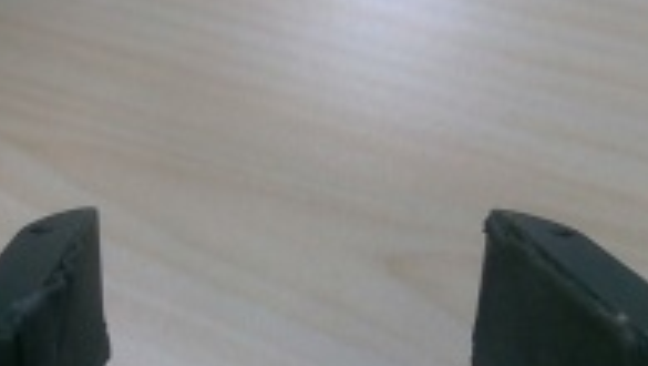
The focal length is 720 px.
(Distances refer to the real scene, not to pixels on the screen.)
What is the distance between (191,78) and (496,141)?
0.266 feet

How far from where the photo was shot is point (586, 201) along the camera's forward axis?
18.3 cm

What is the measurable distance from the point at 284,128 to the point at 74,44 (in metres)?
0.065

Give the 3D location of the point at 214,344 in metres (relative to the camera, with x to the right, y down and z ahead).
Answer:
(-0.023, 0.034, 0.151)

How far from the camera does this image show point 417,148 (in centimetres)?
18.7

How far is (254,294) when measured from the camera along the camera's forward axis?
6.25 inches

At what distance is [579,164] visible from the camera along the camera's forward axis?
0.189 meters

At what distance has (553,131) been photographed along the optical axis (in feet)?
0.636

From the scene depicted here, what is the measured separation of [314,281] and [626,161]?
86 millimetres

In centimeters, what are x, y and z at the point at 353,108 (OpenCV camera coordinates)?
(0.7, -1.9, 19.2)

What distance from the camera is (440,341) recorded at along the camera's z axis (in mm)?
157

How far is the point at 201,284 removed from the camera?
0.522ft

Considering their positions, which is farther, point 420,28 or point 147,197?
point 420,28

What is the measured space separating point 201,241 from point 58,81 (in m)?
0.065

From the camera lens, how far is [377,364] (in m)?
0.152

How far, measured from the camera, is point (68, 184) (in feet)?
0.560

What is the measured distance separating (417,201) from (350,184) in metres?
0.016

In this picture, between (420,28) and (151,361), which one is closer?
(151,361)

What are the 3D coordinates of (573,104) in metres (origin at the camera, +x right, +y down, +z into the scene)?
(0.064, -0.020, 0.200)

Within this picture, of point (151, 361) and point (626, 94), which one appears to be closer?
point (151, 361)

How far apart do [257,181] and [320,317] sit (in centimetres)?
3.9
